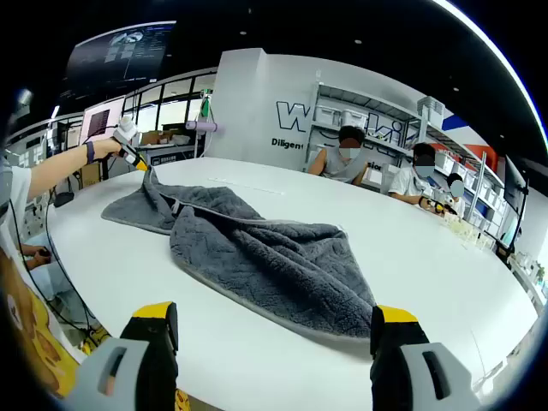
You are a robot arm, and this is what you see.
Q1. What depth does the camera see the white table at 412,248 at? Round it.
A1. The white table at 412,248 sits about 15in away.

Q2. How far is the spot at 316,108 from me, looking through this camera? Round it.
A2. 87in.

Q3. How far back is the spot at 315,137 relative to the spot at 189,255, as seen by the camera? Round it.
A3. 102in, approximately.

